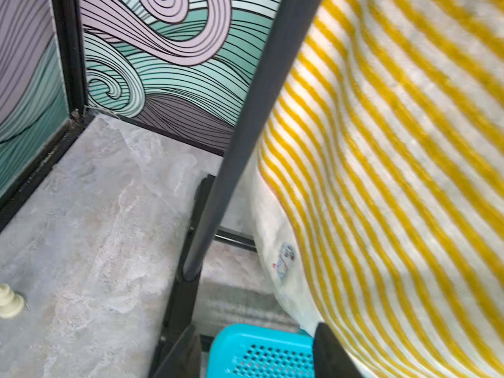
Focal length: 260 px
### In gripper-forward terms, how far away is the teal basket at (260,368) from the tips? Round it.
Along the tool axis, the teal basket sits beyond the tool tip by 14 centimetres.

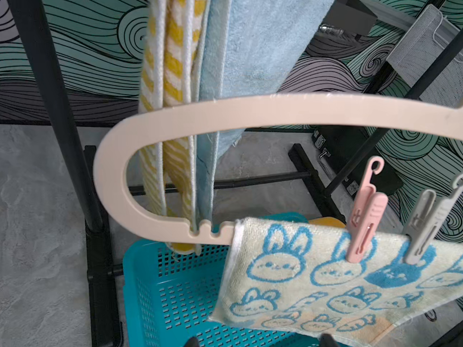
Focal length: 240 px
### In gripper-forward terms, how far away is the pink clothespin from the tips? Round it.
Along the tool axis, the pink clothespin sits beyond the tool tip by 10 centimetres.

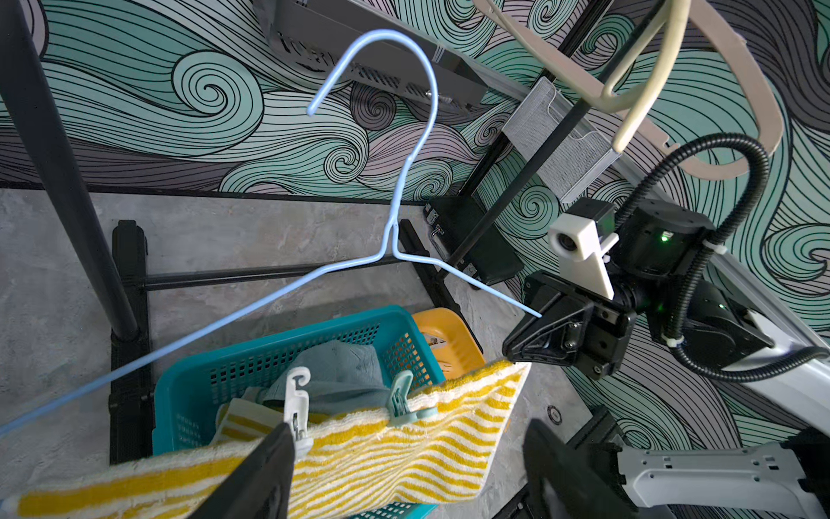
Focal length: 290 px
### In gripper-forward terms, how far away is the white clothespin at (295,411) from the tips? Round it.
Along the tool axis, the white clothespin at (295,411) sits beyond the tool tip by 6 centimetres.

